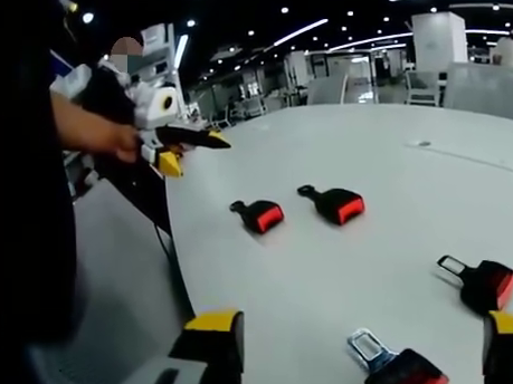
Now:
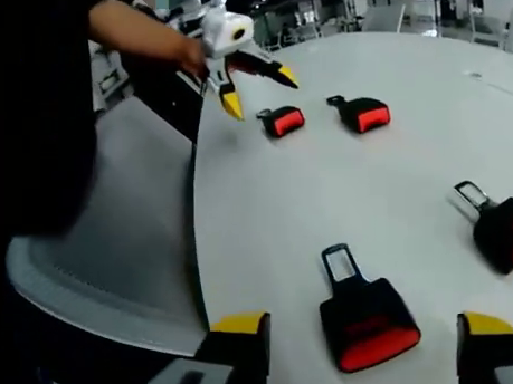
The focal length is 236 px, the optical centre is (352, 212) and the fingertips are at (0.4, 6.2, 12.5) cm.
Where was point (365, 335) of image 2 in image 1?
out of view
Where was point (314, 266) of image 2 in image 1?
[343, 352]
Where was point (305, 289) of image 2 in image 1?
[341, 372]
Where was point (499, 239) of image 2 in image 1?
[482, 296]
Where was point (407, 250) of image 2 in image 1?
[413, 322]
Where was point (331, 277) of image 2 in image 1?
[363, 358]
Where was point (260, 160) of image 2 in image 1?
[253, 258]
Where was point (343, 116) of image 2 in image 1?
[319, 207]
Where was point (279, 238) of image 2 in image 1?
[298, 331]
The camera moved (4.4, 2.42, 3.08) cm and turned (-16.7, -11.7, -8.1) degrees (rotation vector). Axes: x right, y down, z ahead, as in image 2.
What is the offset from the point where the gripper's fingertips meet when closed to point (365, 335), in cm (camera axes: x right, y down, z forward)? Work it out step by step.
In image 1: out of view, so can't triangulate
Estimated depth ≈ 10.7 cm
Right of the camera ≈ 0.6 cm
Down from the camera ≈ 6.2 cm
From the fingertips = (right, down, depth) - fingertips = (0.6, 6.2, 10.7) - (0.4, 6.2, 12.5) = (0.2, 0.0, -1.8) cm
Would closing now pinch that exact spot? yes
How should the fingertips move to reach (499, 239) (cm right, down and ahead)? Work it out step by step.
In image 1: (482, 296)
Lens distortion: too large to triangulate
Estimated depth ≈ 14.1 cm
Right of the camera ≈ 10.2 cm
Down from the camera ≈ 1.9 cm
From the fingertips = (right, down, depth) - fingertips = (10.2, 1.9, 14.1) - (0.4, 6.2, 12.5) = (9.8, -4.3, 1.6) cm
Would closing now pinch that exact spot? no
